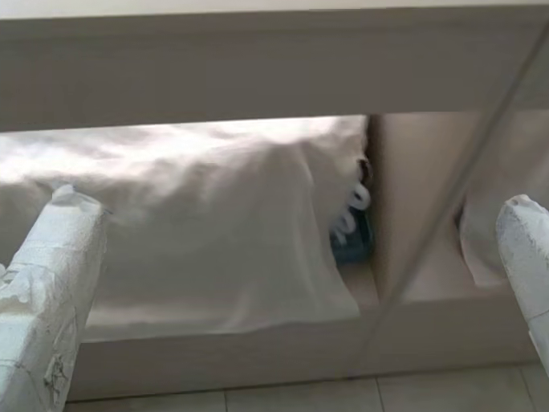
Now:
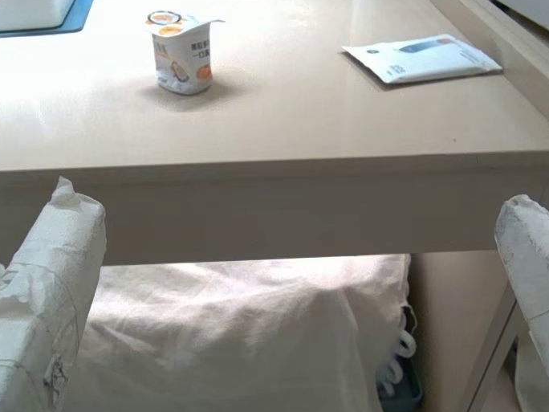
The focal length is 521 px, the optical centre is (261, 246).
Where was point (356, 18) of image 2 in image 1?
out of view
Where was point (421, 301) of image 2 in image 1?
[379, 150]
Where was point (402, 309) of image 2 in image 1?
[358, 162]
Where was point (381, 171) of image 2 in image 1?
[344, 26]
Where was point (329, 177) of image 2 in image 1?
[286, 32]
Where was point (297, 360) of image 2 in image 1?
[252, 214]
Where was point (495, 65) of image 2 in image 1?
out of view
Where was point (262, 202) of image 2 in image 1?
[210, 60]
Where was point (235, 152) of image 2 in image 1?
[177, 0]
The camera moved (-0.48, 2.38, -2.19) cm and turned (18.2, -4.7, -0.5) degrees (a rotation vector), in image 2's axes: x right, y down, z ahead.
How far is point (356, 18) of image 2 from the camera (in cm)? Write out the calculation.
In image 1: out of view, so can't triangulate
Estimated depth ≈ 61.4 cm
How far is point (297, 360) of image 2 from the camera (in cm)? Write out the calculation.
In image 1: (252, 214)
Lens distortion: small
Without the rotation = (252, 214) rotated by (-18.2, 4.7, 0.5) degrees = (295, 383)
Shift in y = 383 - 360 = 23 px
Pixels from centre = 383 - 246 = 137 px
Depth = (focal length * move down - pixels from centre * move ahead) / shift = (521 * 2.38 - 137 * (-2.19)) / 23 = (1239.98 - (-300.03)) / 23 = 1540.01 / 23 = 67.0 cm
